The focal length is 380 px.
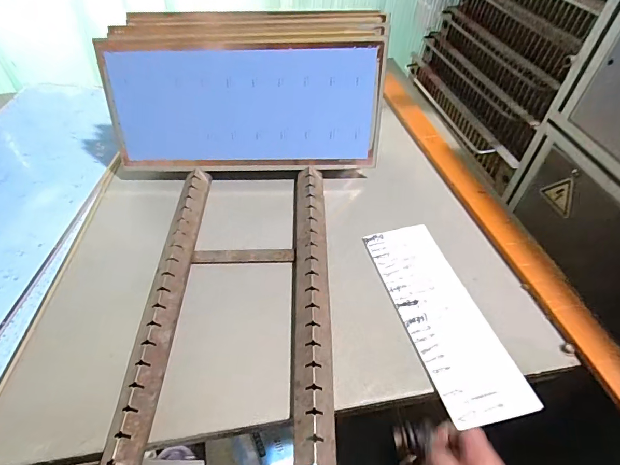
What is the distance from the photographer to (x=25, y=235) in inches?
17.30

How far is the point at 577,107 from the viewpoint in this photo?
1.404 ft

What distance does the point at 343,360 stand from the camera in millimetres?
350

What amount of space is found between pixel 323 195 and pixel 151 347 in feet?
0.878

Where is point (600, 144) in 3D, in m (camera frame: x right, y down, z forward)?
(0.295, -0.089, 0.410)

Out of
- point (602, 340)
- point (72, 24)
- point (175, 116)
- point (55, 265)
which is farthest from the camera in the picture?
point (72, 24)

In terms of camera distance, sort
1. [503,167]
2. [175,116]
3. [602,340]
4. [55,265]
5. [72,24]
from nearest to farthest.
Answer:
1. [602,340]
2. [55,265]
3. [175,116]
4. [503,167]
5. [72,24]

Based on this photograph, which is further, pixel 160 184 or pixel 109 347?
pixel 160 184

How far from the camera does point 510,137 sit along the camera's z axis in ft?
2.289

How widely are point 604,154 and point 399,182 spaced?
20.6 cm

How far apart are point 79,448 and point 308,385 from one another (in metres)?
0.198

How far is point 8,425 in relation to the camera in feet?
1.012

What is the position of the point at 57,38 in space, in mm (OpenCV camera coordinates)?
(-840, -644, 1214)

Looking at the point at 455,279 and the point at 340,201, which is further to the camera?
the point at 340,201

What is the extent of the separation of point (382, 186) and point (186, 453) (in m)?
0.498

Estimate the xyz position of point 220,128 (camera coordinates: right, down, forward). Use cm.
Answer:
(-11.4, -13.1, 47.4)

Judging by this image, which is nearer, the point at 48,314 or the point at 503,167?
the point at 48,314

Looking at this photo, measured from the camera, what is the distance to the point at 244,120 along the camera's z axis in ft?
1.540

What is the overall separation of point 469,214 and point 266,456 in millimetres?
357

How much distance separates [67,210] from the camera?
0.465 metres

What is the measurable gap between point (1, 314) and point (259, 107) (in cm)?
35.7

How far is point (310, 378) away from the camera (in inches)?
12.52

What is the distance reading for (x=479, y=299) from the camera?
39.9 centimetres
